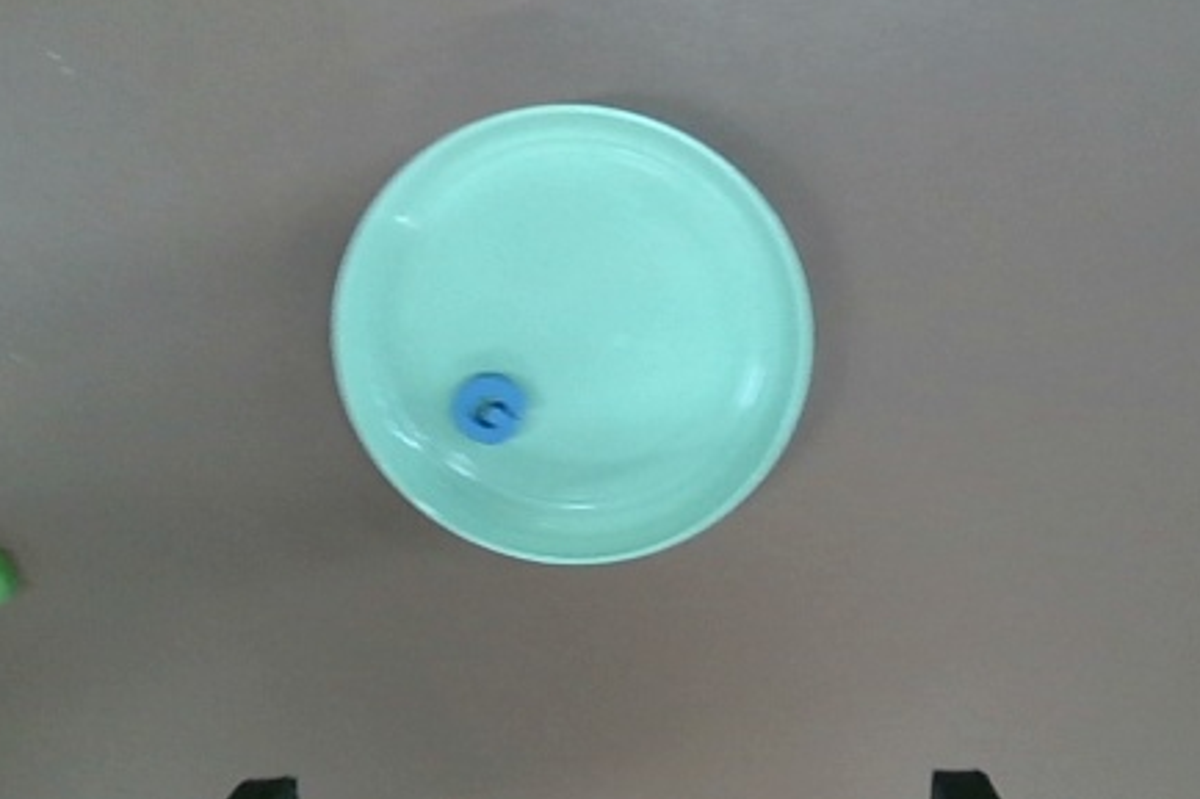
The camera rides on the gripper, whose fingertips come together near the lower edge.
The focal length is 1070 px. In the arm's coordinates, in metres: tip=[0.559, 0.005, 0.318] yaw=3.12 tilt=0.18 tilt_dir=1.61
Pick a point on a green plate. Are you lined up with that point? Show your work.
Green plate: pixel (573, 252)
Where the gripper would land: (644, 326)
Error right in the picture: about -0.030 m
Error up in the picture: about 0.032 m
Picture right, in the arm's axes = (cos(yaw), sin(yaw)) = (cos(3.12), sin(3.12)) = (-1.000, 0.022)
Picture up, in the arm's axes = (-sin(yaw), cos(yaw)) = (-0.022, -1.000)
Move = error right * picture right + error up * picture up = -0.030 * (-1.000, 0.022) + 0.032 * (-0.022, -1.000) = (0.029, -0.033) m
New position = tip + move = (0.559, 0.005) + (0.029, -0.033) = (0.588, -0.028) m
Length of the move = sqrt(0.029^2 + (-0.033)^2) = 0.044 m
Lined up (within 0.02 m)? 0.044 >= 0.02, so no
